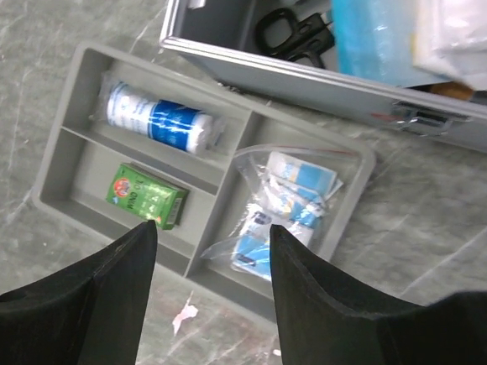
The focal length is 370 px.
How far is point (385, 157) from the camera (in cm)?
26.0
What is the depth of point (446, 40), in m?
0.188
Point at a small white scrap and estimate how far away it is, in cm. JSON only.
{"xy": [190, 310], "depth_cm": 31.0}
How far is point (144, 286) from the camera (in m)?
0.127
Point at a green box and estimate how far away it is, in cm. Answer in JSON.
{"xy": [140, 193], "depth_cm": 29.0}
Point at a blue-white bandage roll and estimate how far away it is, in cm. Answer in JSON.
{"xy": [172, 123], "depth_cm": 26.7}
